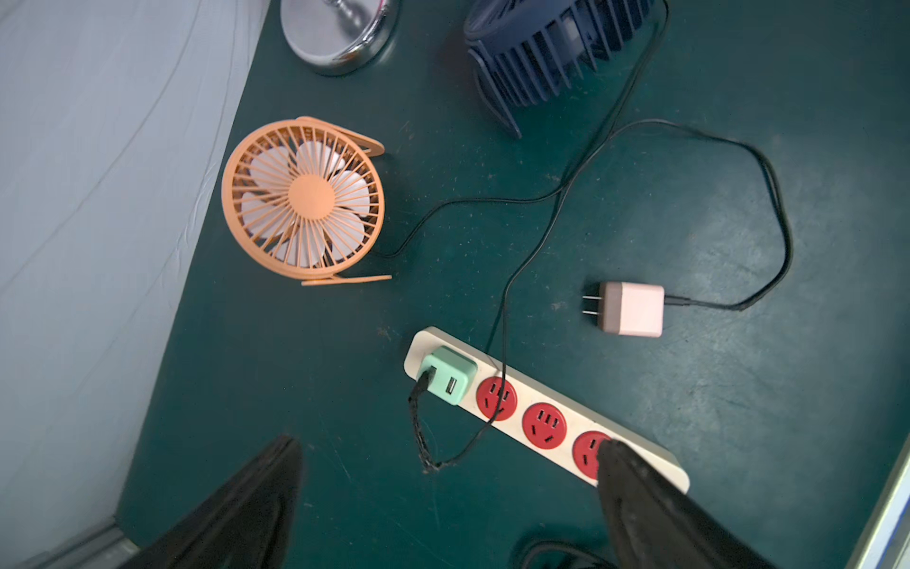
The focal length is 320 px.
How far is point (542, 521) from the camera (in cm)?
29.9
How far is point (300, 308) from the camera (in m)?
0.377
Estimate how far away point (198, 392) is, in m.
0.416
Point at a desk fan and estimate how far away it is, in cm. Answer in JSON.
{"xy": [529, 40], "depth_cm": 21.0}
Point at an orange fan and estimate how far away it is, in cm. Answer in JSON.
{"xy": [301, 186], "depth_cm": 26.8}
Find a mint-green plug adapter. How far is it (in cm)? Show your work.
Pixel: (456, 368)
Edge pixels: (422, 362), (469, 386)
Apparent span = sqrt((469 - 422)^2 + (386 - 362)^2) = 53 px
Real span ≈ 4.0 cm
Depth = focal length * real span / apparent span = 320 * 4.0 / 53 = 24.2 cm
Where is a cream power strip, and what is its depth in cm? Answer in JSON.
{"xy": [554, 425], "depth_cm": 27.2}
